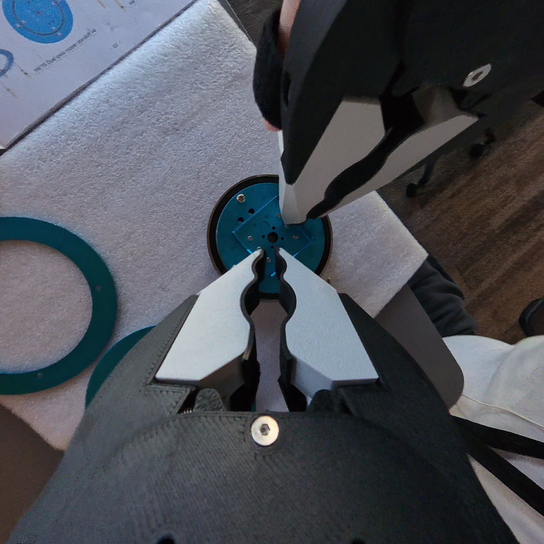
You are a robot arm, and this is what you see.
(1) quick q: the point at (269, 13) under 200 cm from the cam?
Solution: Yes
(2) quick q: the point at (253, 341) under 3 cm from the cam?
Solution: No
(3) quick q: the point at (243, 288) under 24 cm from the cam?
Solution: Yes
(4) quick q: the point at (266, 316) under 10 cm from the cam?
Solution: No
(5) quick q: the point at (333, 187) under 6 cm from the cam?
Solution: No
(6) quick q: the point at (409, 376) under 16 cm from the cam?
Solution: Yes
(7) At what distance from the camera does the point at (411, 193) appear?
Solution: Around 98.8 cm
